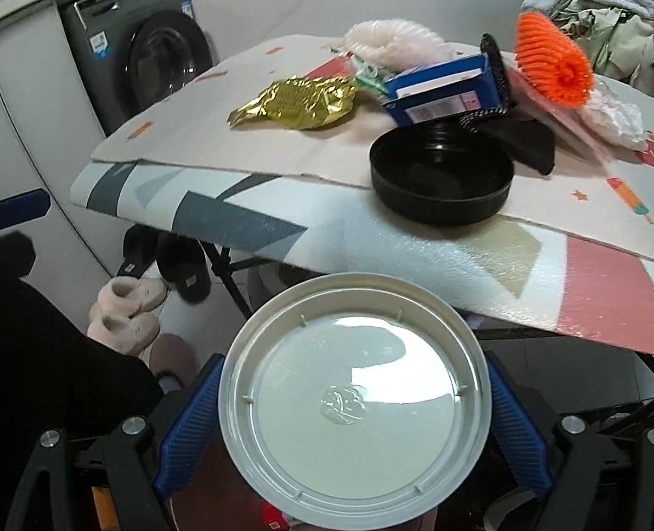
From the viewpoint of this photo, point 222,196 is two hundred thirty-eight millimetres away.
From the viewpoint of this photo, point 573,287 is one hundred forty-three millimetres away.
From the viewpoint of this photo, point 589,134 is two hundred nine millimetres away.
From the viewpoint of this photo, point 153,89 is one thousand five millimetres away.
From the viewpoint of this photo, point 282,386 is one hundred eleven millimetres away.
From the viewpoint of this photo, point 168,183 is two hundred seventy-one millimetres away.
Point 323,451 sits ninety-four millimetres from the camera.
